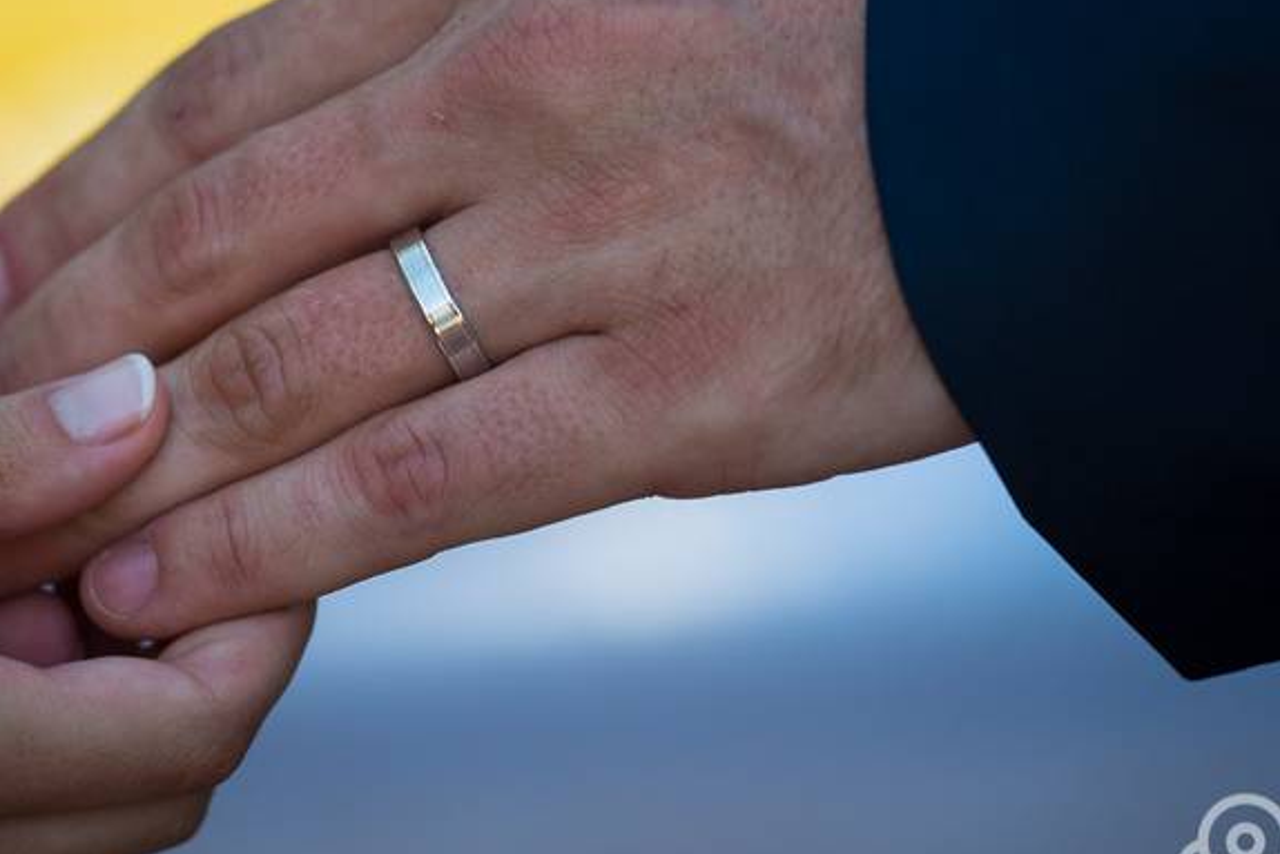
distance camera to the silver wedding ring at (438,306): 372 mm
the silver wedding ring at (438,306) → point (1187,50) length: 104 mm
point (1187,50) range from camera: 320 mm
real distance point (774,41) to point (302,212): 71 mm
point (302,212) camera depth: 383 mm
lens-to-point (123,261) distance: 398 mm
